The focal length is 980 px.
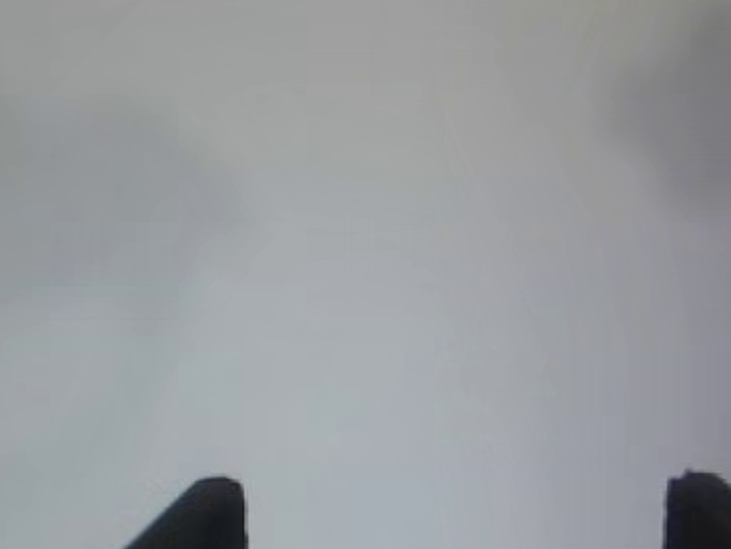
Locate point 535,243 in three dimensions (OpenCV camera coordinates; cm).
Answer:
(5.9, -1.1, 33.8)

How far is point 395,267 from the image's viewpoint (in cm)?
34.4

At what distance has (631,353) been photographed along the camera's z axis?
33.0 cm

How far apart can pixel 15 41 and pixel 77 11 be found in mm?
25

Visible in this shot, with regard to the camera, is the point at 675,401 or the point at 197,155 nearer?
the point at 675,401

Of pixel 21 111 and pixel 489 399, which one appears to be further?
pixel 21 111

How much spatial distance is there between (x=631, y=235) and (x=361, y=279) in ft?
0.31

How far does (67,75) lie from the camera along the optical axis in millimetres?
367

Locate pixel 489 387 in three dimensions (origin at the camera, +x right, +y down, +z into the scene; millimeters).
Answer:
(43, 39, 336)

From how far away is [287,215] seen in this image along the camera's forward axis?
351 millimetres

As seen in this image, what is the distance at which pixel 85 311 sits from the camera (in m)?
0.36

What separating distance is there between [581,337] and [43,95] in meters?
0.21

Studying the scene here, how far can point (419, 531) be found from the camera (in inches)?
13.16

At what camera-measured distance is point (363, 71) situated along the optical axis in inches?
13.87

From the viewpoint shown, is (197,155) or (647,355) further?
(197,155)

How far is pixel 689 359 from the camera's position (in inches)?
12.88

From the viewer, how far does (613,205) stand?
33.6 centimetres

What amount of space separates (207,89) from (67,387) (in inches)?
4.59

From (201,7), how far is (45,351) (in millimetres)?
135

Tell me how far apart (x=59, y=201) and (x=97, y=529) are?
0.12 metres

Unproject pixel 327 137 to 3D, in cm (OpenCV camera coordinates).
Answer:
(-1.3, -4.9, 35.2)
